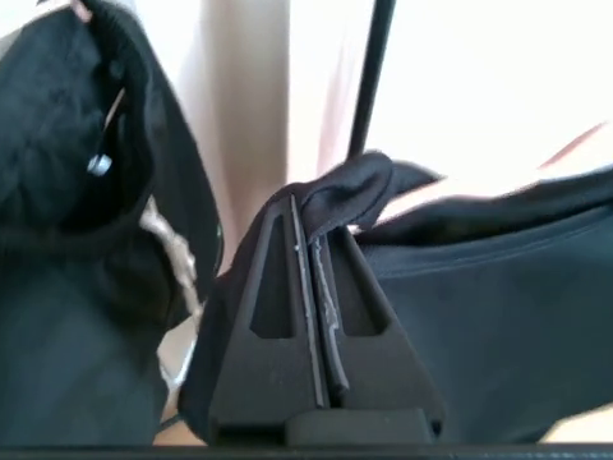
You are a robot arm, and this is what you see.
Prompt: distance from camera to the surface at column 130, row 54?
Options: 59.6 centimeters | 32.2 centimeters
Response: 32.2 centimeters

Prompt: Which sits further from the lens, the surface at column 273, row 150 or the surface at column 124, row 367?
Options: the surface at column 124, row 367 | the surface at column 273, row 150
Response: the surface at column 273, row 150

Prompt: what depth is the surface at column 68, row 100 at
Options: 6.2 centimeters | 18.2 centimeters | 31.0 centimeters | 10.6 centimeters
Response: 31.0 centimeters

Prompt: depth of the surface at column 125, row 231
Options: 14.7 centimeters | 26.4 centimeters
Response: 26.4 centimeters

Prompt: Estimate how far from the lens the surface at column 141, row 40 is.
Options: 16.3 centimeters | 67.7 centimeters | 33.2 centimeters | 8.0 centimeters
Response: 33.2 centimeters

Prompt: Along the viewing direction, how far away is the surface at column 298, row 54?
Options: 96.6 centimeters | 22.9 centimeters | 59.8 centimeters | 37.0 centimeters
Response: 59.8 centimeters

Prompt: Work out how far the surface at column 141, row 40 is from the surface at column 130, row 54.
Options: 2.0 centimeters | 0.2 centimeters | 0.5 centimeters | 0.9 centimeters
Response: 2.0 centimeters

